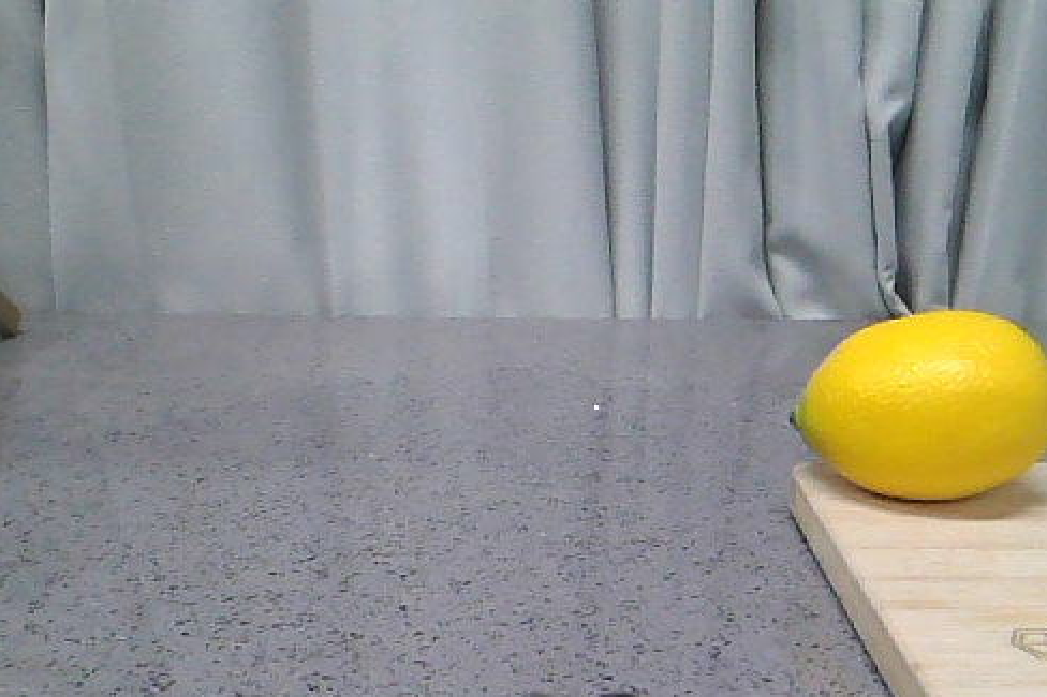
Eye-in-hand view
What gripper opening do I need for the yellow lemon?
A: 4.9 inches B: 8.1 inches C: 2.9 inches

C

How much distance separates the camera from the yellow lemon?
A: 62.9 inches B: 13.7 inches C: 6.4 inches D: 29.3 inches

B

